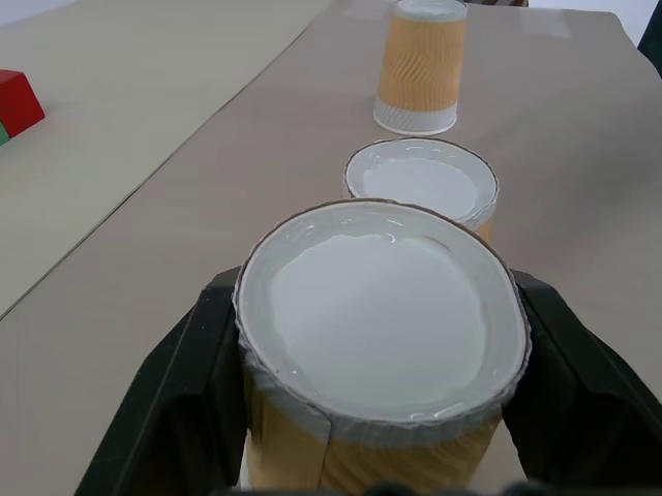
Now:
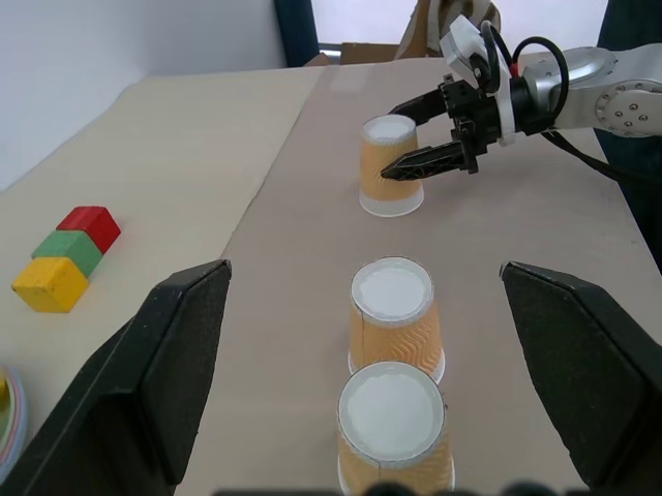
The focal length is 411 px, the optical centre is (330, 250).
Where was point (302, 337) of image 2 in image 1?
hidden
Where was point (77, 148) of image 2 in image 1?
[24, 27]
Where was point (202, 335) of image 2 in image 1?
on the gripper
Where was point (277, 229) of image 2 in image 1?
[252, 139]
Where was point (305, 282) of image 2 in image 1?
[277, 204]
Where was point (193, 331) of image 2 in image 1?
on the gripper
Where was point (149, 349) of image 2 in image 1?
on the gripper
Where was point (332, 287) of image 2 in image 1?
hidden
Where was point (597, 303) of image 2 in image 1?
on the gripper
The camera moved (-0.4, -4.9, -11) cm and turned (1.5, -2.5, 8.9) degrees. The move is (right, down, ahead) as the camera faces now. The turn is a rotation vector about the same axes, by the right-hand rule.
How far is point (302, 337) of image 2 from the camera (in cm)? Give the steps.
Match in image 1: hidden, so can't triangulate
Depth by eye ≈ 33.8 cm
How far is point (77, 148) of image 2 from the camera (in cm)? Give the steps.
Match in image 1: (24, 27)
Lens distortion: small
Corrected for the turn = (24, 27) rotated by (-1.5, 2.5, -8.9) degrees = (26, 94)
Shift in y = 94 - 148 = -54 px
Pixels from centre = 94 - 250 = -156 px
Depth = (focal length × move down - pixels from centre × move ahead) / shift = (411 × (-4.9) - (-156) × (-11)) / (-54) = (-2013.9 - 1716) / (-54) = -3729.9 / (-54) = 69.1 cm
